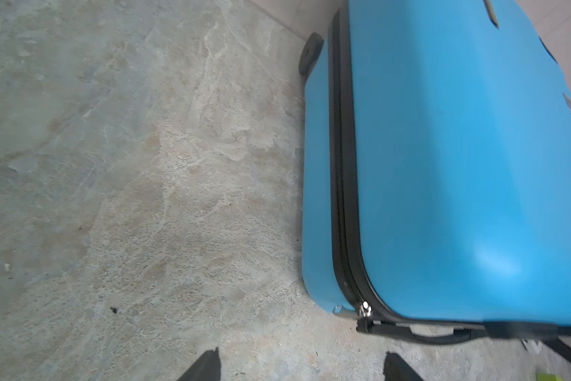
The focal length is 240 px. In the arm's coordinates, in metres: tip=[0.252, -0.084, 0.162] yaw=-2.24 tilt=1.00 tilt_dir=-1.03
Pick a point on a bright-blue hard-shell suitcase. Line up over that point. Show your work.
Bright-blue hard-shell suitcase: pixel (462, 225)
Spot straight below the gripper: (215, 355)
Offset right in the image ≈ 0.063 m
Offset up in the image ≈ 0.052 m
Image right, in the arm's axes = (cos(yaw), sin(yaw)) = (cos(-2.24), sin(-2.24)) = (-0.620, -0.784)
Image up, in the arm's axes = (-sin(yaw), cos(yaw)) = (0.784, -0.620)
Move = offset right * image right + offset up * image up = 0.063 * (-0.620, -0.784) + 0.052 * (0.784, -0.620) = (0.002, -0.082) m
Target = tip + move = (0.252, -0.084) + (0.002, -0.082) = (0.254, -0.166) m
Distance to move = sqrt(0.002^2 + (-0.082)^2) = 0.082 m
Lined up already (within 0.02 m)? 0.082 >= 0.02, so no
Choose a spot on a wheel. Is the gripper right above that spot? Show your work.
Wheel: pixel (312, 52)
Spot straight below the gripper: (215, 355)
Offset right in the image ≈ 0.068 m
Offset up in the image ≈ 0.366 m
Image right, in the arm's axes = (cos(yaw), sin(yaw)) = (cos(-2.24), sin(-2.24)) = (-0.620, -0.784)
Image up, in the arm's axes = (-sin(yaw), cos(yaw)) = (0.784, -0.620)
Move = offset right * image right + offset up * image up = 0.068 * (-0.620, -0.784) + 0.366 * (0.784, -0.620) = (0.245, -0.280) m
Target = tip + move = (0.252, -0.084) + (0.245, -0.280) = (0.497, -0.364) m
Distance to move = sqrt(0.245^2 + (-0.280)^2) = 0.372 m
Lined up (within 0.02 m)? 0.372 >= 0.02, so no
